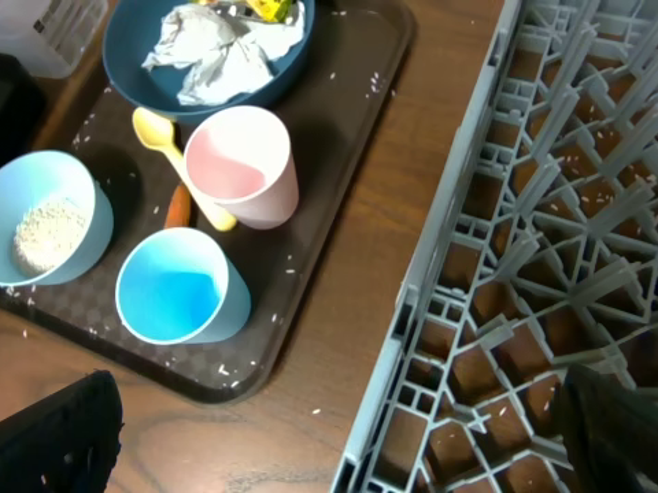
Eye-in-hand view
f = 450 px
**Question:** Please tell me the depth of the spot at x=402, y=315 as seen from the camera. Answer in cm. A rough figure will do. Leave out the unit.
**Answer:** 26

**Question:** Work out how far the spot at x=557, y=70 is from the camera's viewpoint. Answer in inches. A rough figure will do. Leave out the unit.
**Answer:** 15

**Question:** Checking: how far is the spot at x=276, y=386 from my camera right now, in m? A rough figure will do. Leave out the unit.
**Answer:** 0.34

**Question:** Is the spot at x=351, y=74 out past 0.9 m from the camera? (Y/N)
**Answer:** N

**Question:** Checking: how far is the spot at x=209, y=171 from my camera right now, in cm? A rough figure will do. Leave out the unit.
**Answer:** 33

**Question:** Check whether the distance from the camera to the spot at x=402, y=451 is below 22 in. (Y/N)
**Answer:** Y

